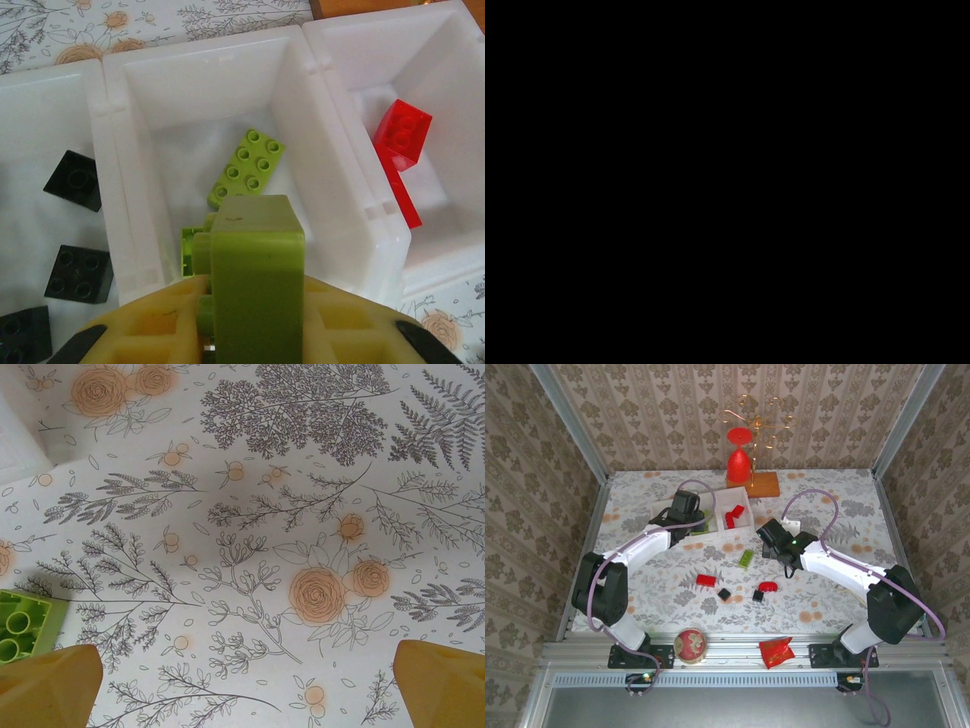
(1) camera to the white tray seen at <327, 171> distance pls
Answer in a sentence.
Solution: The image puts the white tray seen at <327, 171> at a depth of 6.9 inches.
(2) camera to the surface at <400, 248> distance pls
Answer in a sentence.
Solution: The image puts the surface at <400, 248> at a depth of 5.9 inches.
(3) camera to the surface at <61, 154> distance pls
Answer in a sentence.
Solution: The image puts the surface at <61, 154> at a depth of 8.6 inches.
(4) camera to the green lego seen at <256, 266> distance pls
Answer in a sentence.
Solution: The image puts the green lego seen at <256, 266> at a depth of 2.5 inches.
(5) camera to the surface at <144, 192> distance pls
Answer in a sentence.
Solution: The image puts the surface at <144, 192> at a depth of 5.6 inches.
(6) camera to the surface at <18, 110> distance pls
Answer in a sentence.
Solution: The image puts the surface at <18, 110> at a depth of 6.6 inches.
